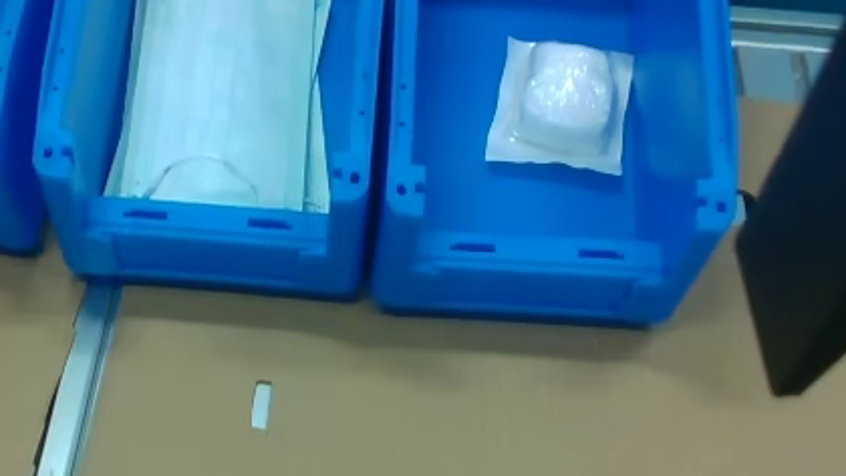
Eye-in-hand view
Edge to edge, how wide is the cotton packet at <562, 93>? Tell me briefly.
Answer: 6.8 centimetres
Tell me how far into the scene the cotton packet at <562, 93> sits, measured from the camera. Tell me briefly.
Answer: Its depth is about 65.7 centimetres.
